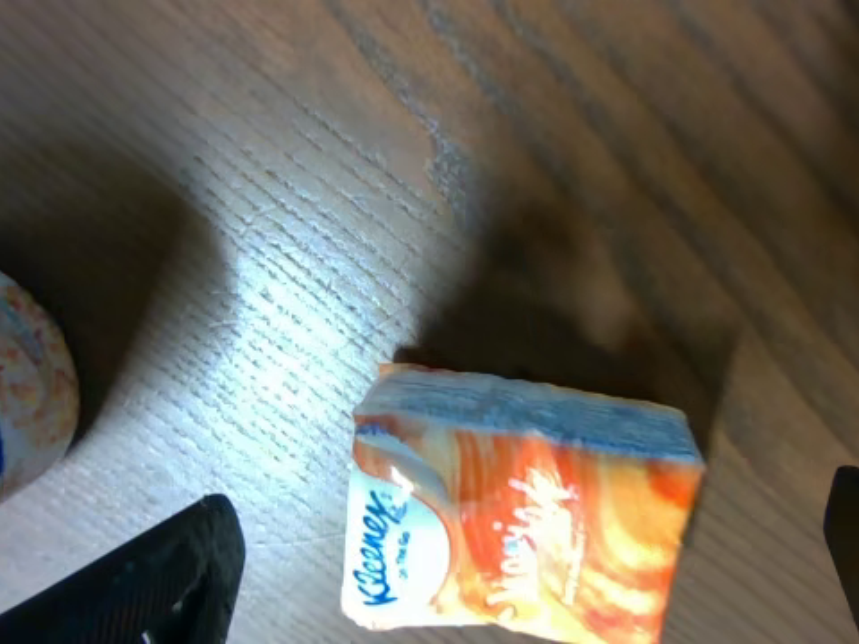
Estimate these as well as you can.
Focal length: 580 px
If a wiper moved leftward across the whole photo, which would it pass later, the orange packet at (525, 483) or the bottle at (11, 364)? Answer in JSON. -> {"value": "the bottle"}
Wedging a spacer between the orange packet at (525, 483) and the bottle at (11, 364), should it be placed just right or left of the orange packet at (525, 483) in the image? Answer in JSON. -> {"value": "left"}
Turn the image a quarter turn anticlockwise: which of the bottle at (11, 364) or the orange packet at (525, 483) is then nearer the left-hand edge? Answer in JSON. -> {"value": "the bottle"}
